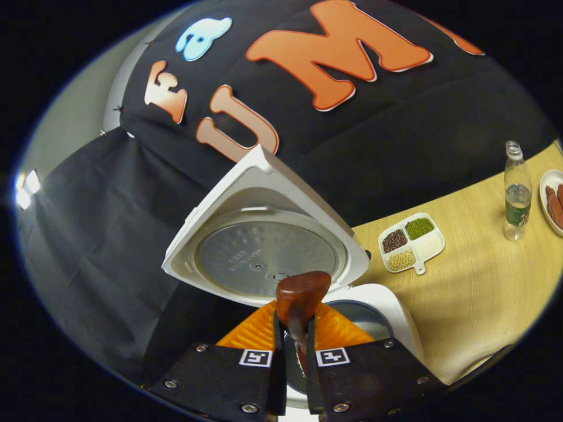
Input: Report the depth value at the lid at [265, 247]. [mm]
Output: 211 mm
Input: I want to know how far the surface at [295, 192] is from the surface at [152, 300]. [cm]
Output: 87.6 cm
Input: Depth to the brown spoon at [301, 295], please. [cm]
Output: 8.9 cm
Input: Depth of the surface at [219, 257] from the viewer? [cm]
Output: 22.5 cm
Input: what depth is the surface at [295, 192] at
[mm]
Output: 149 mm
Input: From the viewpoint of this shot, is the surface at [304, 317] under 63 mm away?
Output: nope
